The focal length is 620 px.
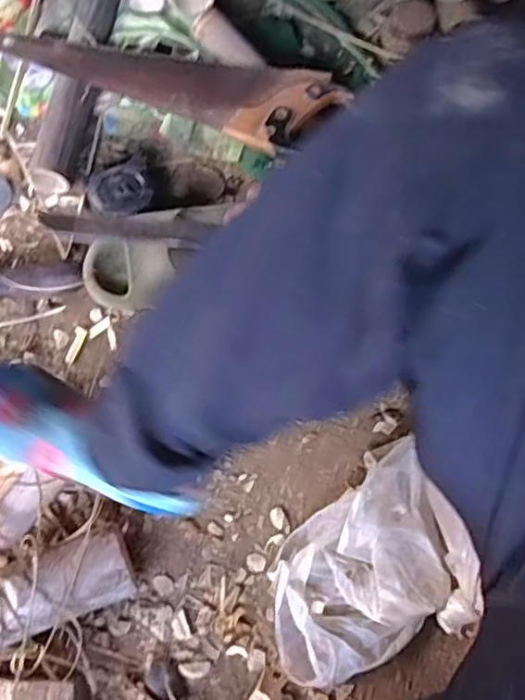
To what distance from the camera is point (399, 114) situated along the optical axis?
26.5 cm

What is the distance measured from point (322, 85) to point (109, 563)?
0.599 m

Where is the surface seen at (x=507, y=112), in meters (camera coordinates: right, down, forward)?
(0.093, -0.090, 0.240)

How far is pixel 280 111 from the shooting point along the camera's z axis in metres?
0.748

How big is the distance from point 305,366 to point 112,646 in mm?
431

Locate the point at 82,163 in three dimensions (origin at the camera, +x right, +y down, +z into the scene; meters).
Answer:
(-0.235, -0.244, 0.801)

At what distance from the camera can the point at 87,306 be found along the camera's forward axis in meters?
0.743

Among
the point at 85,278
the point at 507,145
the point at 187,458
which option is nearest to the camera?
the point at 507,145

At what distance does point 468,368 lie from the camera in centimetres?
32.4

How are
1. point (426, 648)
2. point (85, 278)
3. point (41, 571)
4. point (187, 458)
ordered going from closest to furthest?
point (187, 458), point (41, 571), point (426, 648), point (85, 278)

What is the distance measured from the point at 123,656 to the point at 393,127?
574 millimetres

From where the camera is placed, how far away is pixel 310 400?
376mm

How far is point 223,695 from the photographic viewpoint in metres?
0.608

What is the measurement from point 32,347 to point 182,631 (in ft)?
1.201

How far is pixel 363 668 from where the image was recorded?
604mm

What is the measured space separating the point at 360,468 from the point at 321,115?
42.3cm

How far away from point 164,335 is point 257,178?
0.450 meters

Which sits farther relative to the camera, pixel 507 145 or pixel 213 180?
pixel 213 180

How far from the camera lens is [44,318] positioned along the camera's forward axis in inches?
29.19

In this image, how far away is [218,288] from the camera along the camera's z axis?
365 millimetres

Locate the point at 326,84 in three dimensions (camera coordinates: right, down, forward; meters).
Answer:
(0.077, -0.321, 0.759)

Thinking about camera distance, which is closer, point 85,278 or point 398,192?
point 398,192

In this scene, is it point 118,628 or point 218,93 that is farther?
point 218,93
